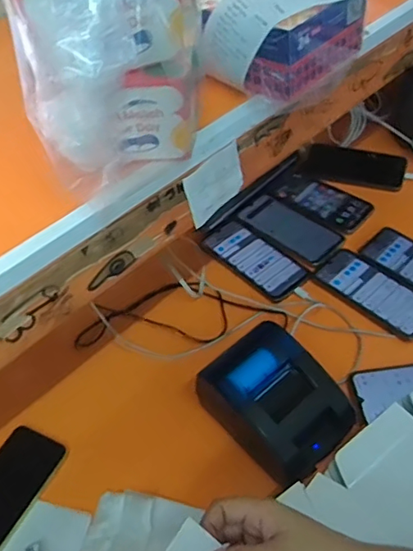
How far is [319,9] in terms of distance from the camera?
41.1cm

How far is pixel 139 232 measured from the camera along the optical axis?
40.5cm

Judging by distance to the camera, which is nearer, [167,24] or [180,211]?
[167,24]

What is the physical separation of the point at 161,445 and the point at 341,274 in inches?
13.84

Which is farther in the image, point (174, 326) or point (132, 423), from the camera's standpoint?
point (174, 326)

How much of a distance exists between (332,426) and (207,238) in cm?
36.8

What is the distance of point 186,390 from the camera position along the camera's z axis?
63.8 centimetres

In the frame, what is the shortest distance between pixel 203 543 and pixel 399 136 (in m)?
0.783

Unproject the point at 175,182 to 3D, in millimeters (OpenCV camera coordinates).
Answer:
(-23, -70, 410)

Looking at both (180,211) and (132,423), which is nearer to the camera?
(180,211)

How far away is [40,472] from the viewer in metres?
0.603

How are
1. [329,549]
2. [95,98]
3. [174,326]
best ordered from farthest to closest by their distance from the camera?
[174,326], [329,549], [95,98]

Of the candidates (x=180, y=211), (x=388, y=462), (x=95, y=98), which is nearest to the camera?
(x=95, y=98)

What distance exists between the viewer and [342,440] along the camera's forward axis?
1.938ft

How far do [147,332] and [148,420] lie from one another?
13.1 centimetres

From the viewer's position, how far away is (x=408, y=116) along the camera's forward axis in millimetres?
936

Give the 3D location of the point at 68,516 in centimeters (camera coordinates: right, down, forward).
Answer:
(-14.8, 25.8, 56.6)

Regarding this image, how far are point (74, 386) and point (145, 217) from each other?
35.3cm

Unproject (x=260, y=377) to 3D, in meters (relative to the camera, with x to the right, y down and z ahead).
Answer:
(0.059, 0.112, 0.576)

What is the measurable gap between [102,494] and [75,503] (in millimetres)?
30

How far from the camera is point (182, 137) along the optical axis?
14.97 inches

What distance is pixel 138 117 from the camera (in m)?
0.367

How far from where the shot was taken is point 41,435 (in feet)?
2.056
